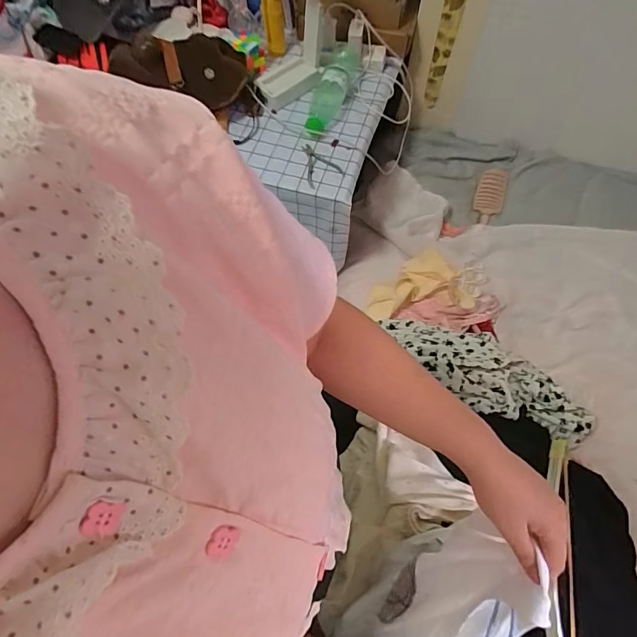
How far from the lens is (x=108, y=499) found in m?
0.178

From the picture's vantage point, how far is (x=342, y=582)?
65.7 centimetres

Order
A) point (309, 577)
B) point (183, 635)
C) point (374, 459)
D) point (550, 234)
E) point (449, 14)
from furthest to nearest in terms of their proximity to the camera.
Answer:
1. point (550, 234)
2. point (449, 14)
3. point (374, 459)
4. point (309, 577)
5. point (183, 635)

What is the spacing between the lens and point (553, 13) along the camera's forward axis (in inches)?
35.98

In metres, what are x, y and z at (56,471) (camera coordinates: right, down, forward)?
(-0.104, 0.061, 0.172)

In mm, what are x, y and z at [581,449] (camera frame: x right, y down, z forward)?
(519, 258, 855)

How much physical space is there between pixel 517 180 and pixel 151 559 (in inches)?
46.49

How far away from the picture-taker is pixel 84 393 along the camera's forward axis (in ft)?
0.580

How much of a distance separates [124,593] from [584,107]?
4.542 ft

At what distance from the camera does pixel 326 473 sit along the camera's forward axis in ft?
0.879

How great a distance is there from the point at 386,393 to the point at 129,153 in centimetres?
27.2

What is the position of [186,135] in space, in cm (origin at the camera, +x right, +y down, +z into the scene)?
(-6.7, -9.3, 21.9)

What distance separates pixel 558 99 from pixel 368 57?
0.565 metres

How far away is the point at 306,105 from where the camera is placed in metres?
0.906

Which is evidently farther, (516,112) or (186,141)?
(516,112)

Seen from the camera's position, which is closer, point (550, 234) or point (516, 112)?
point (550, 234)

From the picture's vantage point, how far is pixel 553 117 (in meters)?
1.195

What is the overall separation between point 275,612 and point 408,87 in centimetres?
101.1

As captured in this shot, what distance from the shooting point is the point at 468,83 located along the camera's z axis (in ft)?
4.052

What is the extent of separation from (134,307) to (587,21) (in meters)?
1.143

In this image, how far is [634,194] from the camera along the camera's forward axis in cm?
105.1

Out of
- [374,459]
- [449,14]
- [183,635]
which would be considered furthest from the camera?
[449,14]
